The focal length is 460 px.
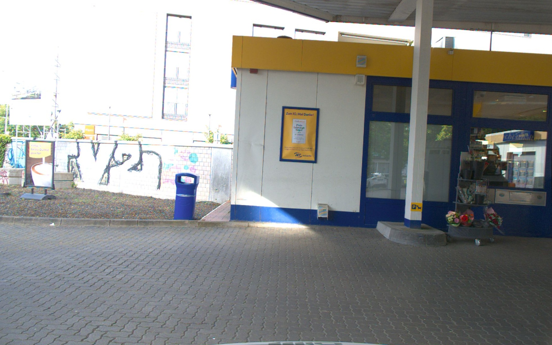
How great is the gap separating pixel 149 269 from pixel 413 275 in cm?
347

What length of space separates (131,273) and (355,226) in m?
4.76

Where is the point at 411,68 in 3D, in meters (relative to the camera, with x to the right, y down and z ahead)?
(2.57, -1.90, 9.14)

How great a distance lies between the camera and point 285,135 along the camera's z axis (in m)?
9.24

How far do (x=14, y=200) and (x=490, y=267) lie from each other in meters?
11.6

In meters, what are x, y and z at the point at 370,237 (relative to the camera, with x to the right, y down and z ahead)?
(1.64, 1.18, 8.47)

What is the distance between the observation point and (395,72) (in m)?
9.13

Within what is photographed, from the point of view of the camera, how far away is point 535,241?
28.5 ft

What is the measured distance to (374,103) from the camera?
30.4 feet

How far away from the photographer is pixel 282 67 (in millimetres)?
9144

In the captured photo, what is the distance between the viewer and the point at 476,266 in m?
6.59

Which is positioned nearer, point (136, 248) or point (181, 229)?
point (136, 248)

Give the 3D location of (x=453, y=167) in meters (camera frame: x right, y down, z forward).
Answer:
(3.46, -0.04, 9.27)

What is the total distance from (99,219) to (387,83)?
6375 mm

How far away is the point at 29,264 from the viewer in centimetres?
636

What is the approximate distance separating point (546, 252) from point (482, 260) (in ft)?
5.20

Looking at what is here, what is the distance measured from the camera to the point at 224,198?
46.2 ft

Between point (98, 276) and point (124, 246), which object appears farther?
point (124, 246)

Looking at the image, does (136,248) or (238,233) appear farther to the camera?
(238,233)

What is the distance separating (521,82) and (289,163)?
4.81 meters

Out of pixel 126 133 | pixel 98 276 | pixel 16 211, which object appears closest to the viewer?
pixel 98 276

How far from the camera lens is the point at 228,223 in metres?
9.13

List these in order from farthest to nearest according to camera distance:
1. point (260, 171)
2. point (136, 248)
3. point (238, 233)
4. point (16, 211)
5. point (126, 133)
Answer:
point (126, 133), point (16, 211), point (260, 171), point (238, 233), point (136, 248)
